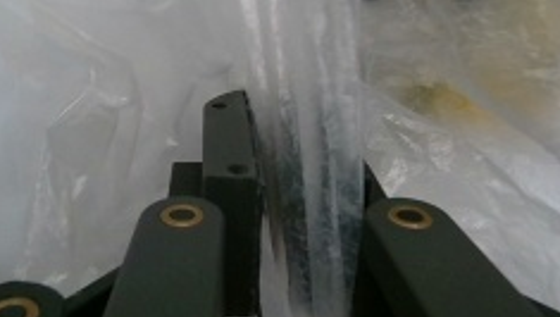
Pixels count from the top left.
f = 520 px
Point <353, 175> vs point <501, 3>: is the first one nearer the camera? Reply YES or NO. YES
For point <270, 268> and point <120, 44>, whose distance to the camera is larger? Probably point <120, 44>.
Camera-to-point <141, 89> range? Depth: 5.2 inches.
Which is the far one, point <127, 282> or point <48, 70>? Point <48, 70>, it's more distant.
